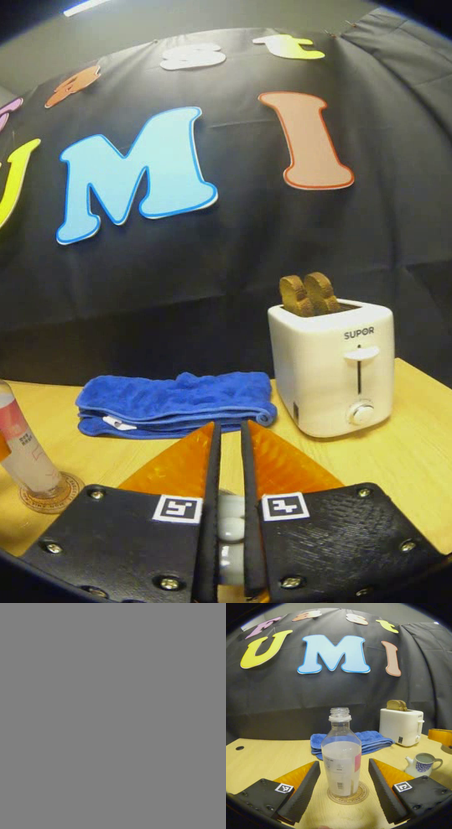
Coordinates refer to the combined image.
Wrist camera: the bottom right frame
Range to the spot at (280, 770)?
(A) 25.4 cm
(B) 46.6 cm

A

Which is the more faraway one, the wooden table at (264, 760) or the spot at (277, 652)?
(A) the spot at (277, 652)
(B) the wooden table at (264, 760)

A

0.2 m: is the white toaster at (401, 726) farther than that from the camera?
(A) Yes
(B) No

A

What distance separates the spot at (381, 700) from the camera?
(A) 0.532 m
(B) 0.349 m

A

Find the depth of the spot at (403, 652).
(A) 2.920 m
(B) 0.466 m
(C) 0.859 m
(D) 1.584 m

B

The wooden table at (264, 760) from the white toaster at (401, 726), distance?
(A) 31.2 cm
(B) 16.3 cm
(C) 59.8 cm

C

